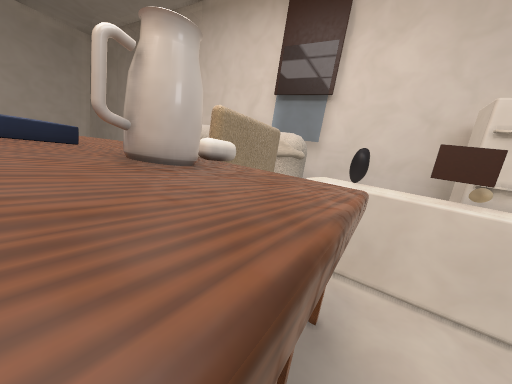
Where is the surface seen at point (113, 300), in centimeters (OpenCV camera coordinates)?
(-3.5, 2.7, 5.2)

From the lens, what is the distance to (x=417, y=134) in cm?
218.5

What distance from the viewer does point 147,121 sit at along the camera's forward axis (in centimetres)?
30.4

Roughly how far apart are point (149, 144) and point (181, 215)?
24.2 cm

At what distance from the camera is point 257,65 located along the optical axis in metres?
3.100

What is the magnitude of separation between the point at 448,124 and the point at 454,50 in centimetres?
68.9

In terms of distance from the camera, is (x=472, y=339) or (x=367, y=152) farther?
(x=367, y=152)

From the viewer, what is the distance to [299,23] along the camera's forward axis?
2.641 metres

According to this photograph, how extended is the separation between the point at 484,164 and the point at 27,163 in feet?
6.193

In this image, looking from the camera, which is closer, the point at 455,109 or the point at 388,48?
the point at 455,109

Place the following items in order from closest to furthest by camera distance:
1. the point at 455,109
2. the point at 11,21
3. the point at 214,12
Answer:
the point at 455,109
the point at 214,12
the point at 11,21

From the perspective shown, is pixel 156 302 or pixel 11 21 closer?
pixel 156 302

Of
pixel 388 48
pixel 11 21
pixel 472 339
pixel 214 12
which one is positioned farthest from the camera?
pixel 11 21

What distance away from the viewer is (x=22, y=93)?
16.056 ft

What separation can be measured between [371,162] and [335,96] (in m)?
0.921

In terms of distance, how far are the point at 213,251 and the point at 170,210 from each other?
0.053 meters

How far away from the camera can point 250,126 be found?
0.899 m

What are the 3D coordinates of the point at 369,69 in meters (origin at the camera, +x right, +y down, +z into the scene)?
(1.286, -1.388, 2.365)

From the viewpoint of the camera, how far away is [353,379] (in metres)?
0.847

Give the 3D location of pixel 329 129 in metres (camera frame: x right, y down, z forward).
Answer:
(0.929, -0.790, 2.638)

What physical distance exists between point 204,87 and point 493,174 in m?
3.785

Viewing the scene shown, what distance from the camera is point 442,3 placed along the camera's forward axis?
2.012 m

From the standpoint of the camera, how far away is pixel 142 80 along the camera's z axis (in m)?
0.298
